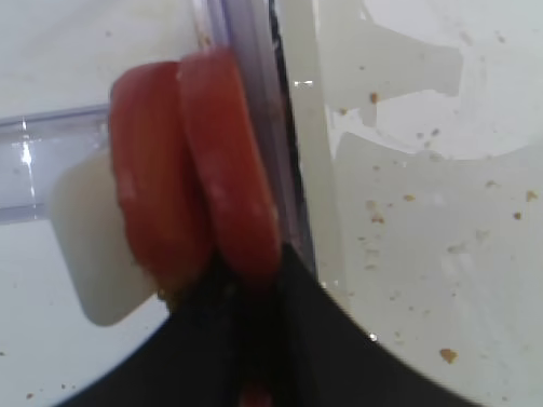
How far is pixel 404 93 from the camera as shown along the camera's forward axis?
0.148 metres

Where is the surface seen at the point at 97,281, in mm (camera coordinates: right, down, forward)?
(-37, 16, 112)

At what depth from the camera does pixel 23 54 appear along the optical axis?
14.9 cm

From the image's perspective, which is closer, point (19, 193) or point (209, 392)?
point (209, 392)

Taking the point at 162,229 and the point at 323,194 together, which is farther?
the point at 323,194

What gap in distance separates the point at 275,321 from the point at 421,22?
89 millimetres

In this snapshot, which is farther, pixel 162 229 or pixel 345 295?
pixel 345 295

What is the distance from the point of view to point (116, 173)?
0.100 metres

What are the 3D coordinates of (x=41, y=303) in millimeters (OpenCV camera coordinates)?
(-84, 36, 195)

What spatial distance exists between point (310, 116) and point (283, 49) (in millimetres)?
21

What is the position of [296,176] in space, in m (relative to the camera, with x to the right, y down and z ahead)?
(0.008, -0.008, 0.163)

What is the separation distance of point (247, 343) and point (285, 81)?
74 mm

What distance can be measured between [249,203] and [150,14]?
0.075 m

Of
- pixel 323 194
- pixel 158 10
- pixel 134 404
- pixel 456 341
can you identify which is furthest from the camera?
pixel 456 341

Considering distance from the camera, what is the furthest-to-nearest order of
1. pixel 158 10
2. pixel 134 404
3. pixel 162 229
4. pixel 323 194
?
pixel 323 194, pixel 158 10, pixel 162 229, pixel 134 404

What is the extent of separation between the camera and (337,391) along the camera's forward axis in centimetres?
6.5

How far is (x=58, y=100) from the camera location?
156 mm

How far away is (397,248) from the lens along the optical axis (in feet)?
0.569

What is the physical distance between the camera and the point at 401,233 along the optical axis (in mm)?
171

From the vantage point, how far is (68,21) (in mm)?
144

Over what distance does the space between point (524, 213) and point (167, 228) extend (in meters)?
0.115

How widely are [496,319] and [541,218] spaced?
40 millimetres

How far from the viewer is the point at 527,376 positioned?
19.6 cm
